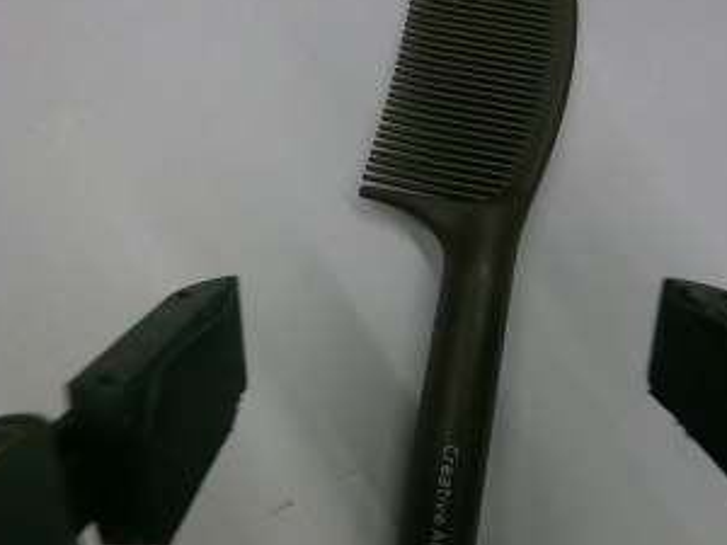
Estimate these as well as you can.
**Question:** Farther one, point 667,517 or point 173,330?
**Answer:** Farther: point 667,517

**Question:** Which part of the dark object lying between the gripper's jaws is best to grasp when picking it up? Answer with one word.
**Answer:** Handle

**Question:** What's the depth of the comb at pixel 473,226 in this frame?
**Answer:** 13.8 cm from the camera.

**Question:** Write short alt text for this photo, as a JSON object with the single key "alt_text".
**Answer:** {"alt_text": "A dark comb with fine teeth and a printed handle lies on a pale surface between two black gripper jaws."}

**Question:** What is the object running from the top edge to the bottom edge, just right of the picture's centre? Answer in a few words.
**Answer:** A dark comb with a handle

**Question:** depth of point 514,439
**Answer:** Its depth is about 14.1 cm.

